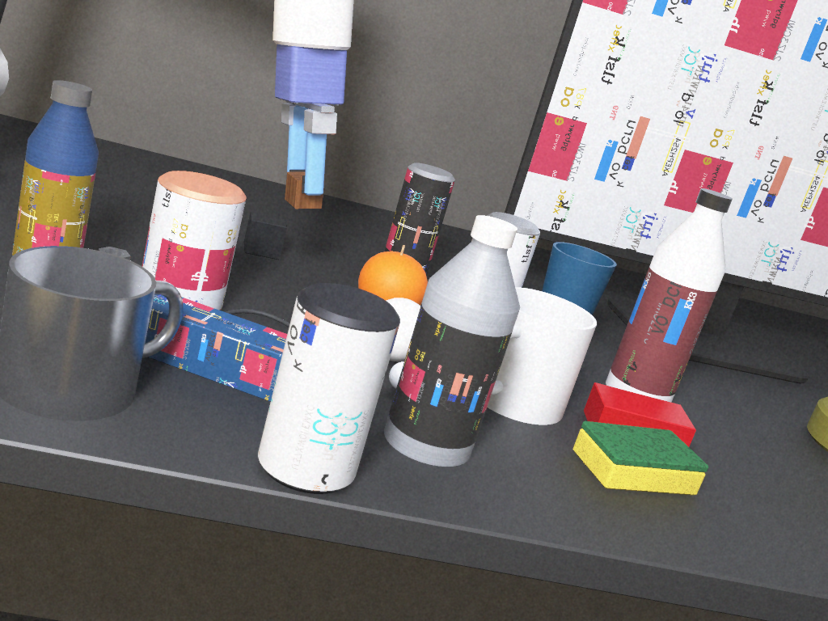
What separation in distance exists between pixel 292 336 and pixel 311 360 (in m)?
0.022

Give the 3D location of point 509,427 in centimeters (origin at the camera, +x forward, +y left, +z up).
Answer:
(75.8, -7.9, -9.6)

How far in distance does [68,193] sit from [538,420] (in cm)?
43.0

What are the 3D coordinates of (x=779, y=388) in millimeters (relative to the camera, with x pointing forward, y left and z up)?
(1059, -422, -90)

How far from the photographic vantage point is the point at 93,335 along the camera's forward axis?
0.568m

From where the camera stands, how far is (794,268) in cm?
112.8

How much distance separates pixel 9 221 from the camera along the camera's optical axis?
34.69 inches

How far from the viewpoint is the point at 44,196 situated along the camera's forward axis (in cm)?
73.6

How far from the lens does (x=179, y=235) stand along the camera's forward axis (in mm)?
754

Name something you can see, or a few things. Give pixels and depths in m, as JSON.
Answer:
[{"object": "cube", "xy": [297, 195], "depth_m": 0.880}, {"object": "sponge", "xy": [640, 458], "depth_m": 0.701}]

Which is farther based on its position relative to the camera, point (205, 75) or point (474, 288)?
point (205, 75)

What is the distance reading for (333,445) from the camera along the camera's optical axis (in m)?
0.569

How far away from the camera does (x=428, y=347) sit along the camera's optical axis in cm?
64.1

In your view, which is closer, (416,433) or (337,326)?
(337,326)

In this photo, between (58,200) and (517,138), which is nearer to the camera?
(58,200)

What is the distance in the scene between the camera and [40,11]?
1.202 m

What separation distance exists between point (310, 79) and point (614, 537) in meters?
0.483

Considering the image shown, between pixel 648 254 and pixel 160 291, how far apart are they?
2.111ft
